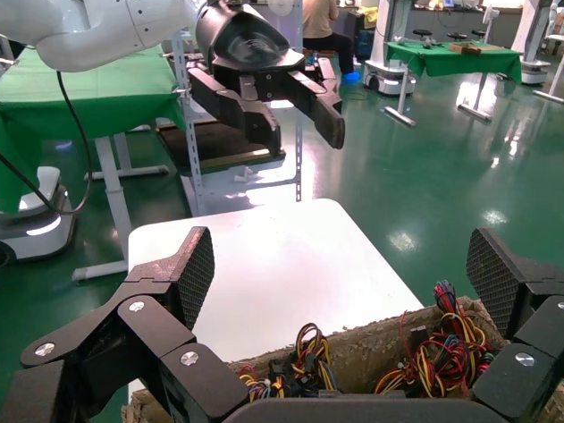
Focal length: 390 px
which nearer the spot at (44, 285) vs the spot at (415, 98) ... the spot at (44, 285)
farther from camera (the spot at (256, 65) vs the spot at (526, 173)) ... the spot at (526, 173)
the spot at (291, 169) observed depth ... 1.97 m
deeper of the spot at (165, 85) and the spot at (272, 241) ... the spot at (165, 85)
d(the spot at (165, 85), the spot at (256, 65)) ... 1.27 m
